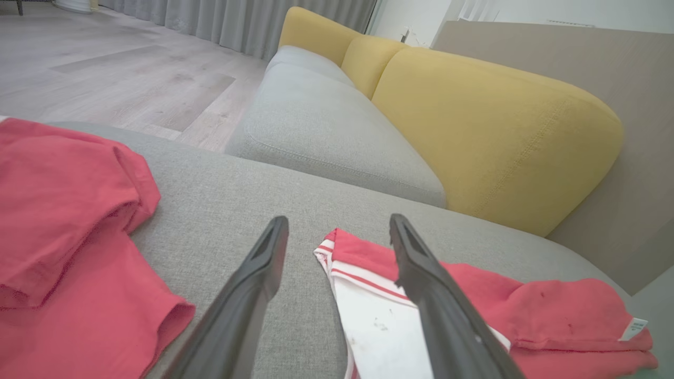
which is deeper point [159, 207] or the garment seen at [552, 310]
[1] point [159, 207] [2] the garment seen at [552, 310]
2
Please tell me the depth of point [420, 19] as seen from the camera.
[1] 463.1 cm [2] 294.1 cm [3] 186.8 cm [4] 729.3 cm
3
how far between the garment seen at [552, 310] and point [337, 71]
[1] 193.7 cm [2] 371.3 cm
1
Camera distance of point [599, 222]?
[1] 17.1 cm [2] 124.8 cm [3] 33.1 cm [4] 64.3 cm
4
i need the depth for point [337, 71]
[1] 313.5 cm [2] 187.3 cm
2
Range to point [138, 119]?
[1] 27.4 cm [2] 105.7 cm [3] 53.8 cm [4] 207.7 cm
2
